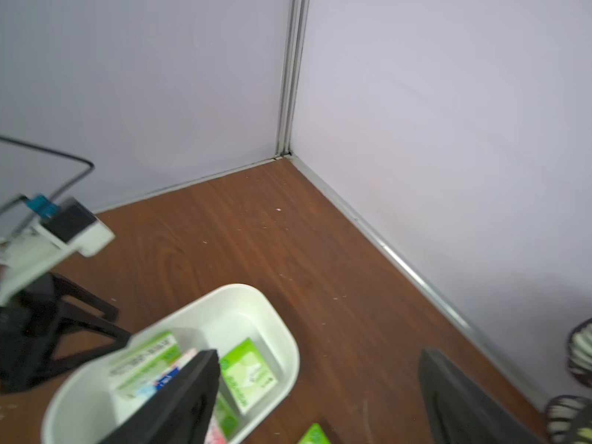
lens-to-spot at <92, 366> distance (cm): 29.6
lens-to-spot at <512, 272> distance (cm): 37.3
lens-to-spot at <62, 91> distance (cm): 42.1
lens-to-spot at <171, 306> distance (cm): 42.7
